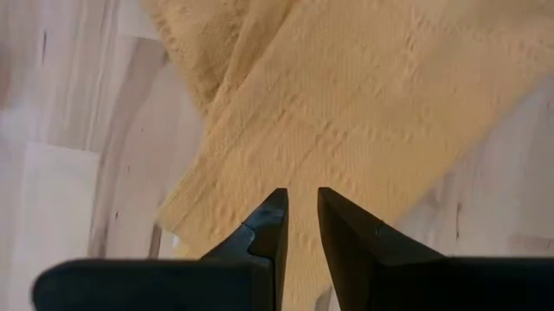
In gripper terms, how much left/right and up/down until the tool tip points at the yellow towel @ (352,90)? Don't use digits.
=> Three centimetres right; four centimetres up
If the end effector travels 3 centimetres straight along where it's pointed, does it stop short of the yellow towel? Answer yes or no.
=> Yes
